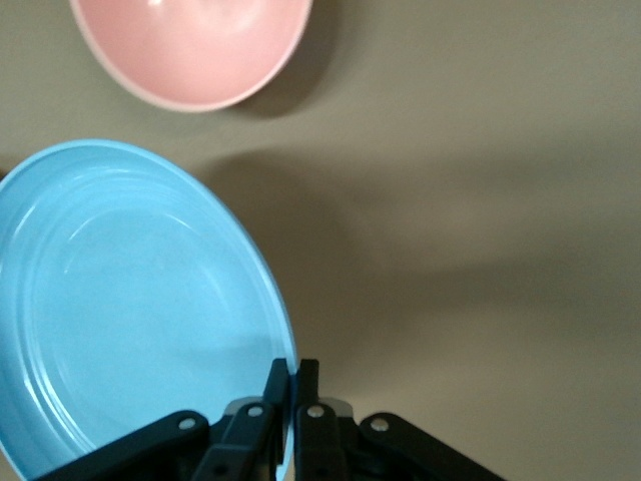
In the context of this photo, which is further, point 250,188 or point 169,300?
point 250,188

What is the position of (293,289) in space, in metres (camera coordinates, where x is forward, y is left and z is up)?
(0.297, 0.022, -0.036)

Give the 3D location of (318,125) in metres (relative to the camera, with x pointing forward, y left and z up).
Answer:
(0.262, 0.003, 0.079)

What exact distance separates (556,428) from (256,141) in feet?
1.031

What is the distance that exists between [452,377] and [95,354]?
0.244 meters

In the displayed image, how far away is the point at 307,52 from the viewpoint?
0.822 ft

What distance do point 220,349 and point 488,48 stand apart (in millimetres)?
229

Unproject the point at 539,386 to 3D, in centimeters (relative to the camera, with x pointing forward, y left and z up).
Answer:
(29.1, -16.4, -10.9)

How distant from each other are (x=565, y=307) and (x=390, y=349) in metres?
0.128

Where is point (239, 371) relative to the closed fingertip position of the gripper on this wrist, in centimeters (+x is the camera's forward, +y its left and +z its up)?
(0.1, 2.5, 0.5)

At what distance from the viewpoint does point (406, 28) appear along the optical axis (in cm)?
23.9

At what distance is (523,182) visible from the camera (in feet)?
0.826

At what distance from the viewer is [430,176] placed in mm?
260

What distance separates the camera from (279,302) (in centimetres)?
14.1

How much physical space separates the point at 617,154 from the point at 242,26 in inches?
9.76

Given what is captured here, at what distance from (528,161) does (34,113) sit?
354 mm

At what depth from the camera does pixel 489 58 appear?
0.235m

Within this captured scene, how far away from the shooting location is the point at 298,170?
10.71 inches

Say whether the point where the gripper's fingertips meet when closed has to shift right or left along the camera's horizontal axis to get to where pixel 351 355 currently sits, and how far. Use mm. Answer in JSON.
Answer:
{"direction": "right", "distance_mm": 33}

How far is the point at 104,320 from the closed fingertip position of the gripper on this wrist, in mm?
96

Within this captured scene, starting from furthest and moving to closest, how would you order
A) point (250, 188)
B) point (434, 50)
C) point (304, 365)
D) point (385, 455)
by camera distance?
point (250, 188) → point (434, 50) → point (304, 365) → point (385, 455)

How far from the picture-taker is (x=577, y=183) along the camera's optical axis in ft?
0.810

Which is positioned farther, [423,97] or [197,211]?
[423,97]

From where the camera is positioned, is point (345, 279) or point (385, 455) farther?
point (345, 279)

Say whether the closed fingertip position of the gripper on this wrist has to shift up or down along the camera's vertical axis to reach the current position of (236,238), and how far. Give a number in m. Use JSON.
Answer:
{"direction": "up", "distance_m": 0.061}

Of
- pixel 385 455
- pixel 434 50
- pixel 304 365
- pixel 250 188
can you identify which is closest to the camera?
pixel 385 455

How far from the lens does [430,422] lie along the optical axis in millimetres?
312
